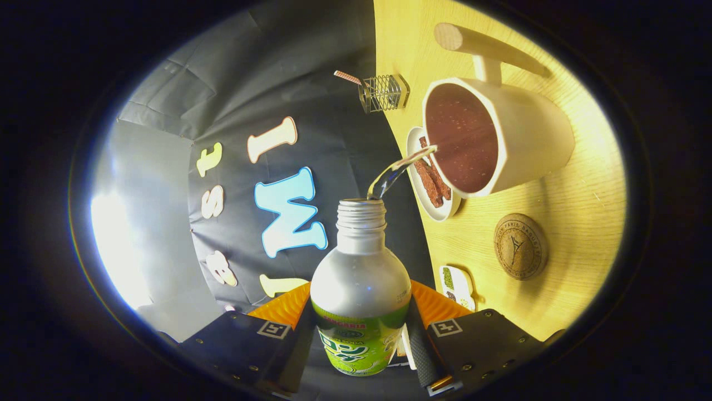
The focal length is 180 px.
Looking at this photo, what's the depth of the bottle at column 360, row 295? 8.4 centimeters
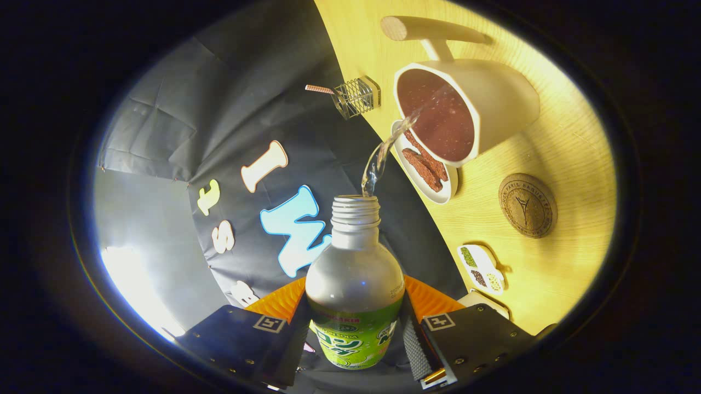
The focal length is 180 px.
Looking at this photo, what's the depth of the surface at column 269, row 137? 74.2 centimeters
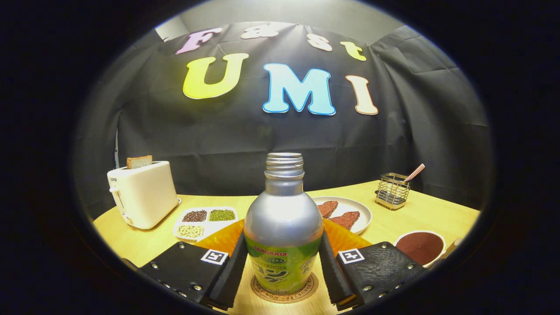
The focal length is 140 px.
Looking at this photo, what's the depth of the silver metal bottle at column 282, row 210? 9.1 centimeters
